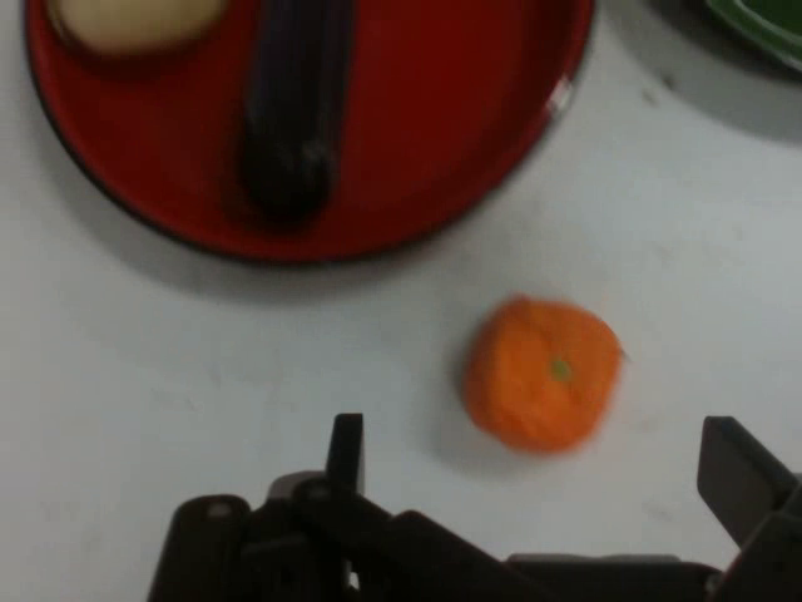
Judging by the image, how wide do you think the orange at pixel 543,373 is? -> 0.055 meters
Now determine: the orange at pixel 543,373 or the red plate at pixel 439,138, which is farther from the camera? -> The red plate
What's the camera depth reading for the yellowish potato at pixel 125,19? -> 0.316 meters
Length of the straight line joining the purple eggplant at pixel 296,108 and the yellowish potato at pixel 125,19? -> 0.082 meters
